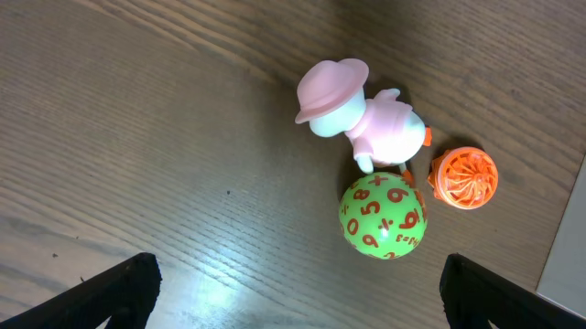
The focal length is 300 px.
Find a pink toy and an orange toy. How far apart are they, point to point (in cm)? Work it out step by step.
Pink toy: at (387, 133), depth ≈ 22.2 cm
Orange toy: at (462, 178), depth ≈ 24.4 cm
Gap in the image plane ≈ 7.7 cm
Depth gap = 24.4 - 22.2 = 2.2 cm
Total distance = √(gap in the image plane² + depth gap²) = √(7.7² + 2.2²) = 8.0 cm
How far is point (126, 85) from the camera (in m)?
0.25
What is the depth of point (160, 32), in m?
0.25
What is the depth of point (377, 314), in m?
0.27
